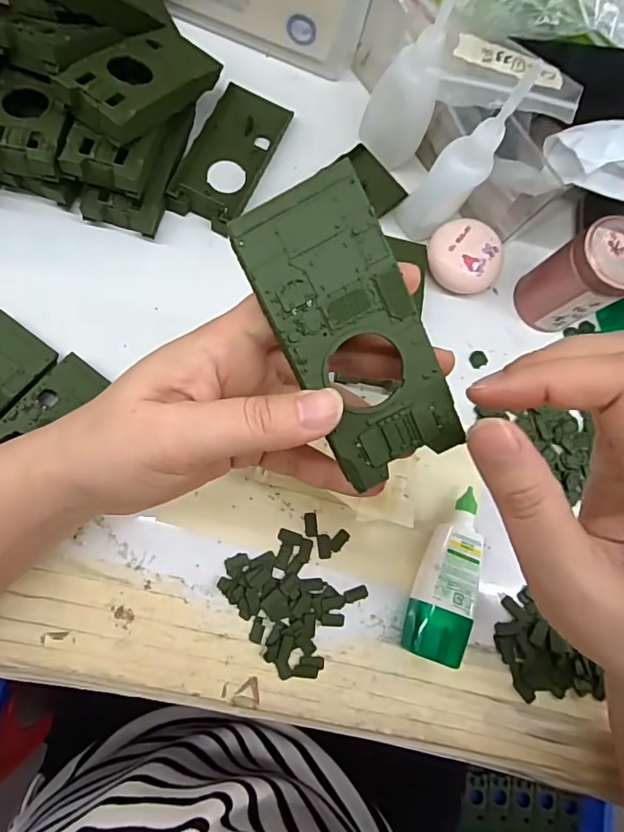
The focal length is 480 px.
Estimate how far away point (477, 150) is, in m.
0.267
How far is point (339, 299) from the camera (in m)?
0.161
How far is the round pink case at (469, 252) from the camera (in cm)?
31.9
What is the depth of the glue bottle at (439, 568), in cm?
27.9
